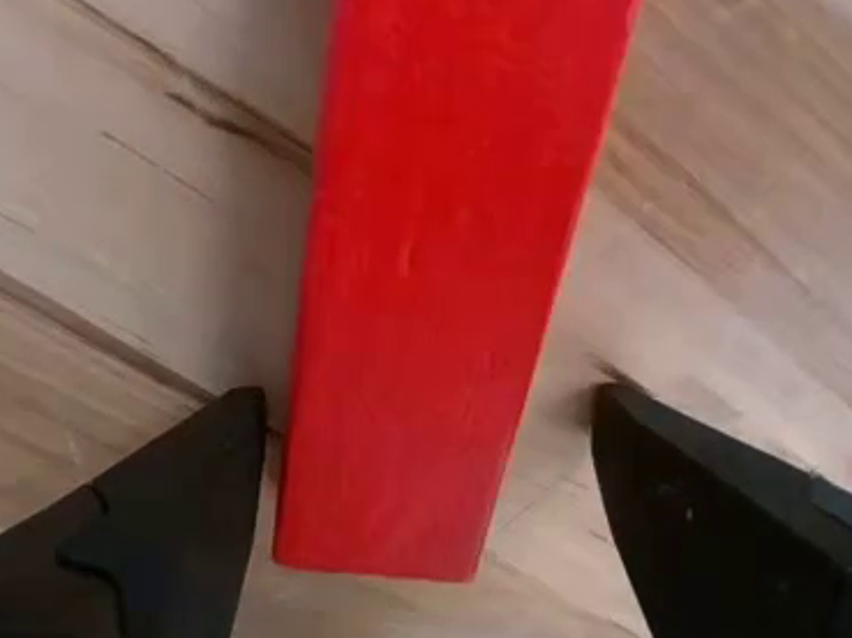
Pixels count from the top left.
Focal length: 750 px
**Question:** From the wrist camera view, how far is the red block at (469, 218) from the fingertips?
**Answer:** Approx. 40 mm.

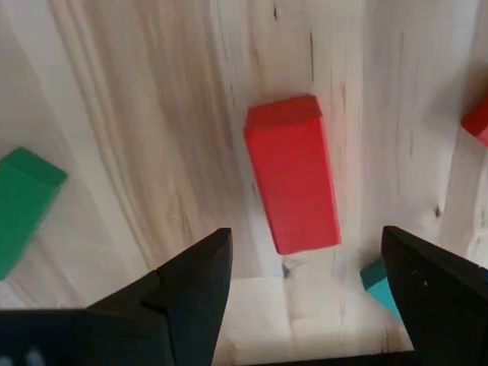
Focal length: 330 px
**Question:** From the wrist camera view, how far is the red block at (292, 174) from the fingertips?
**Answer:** Approx. 31 mm.

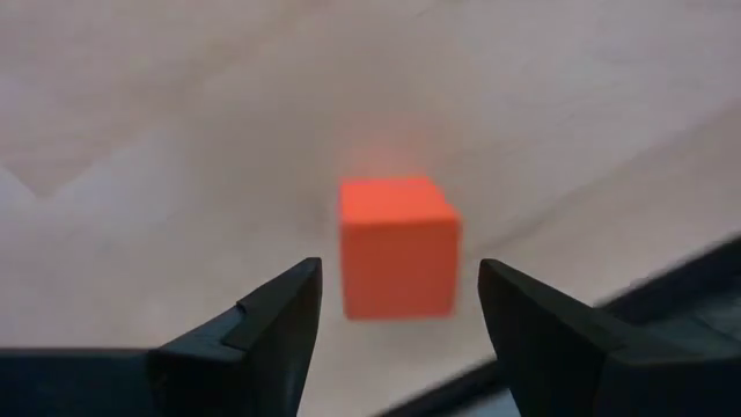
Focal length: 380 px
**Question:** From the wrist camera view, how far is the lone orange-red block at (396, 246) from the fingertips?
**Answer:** Approx. 22 mm.

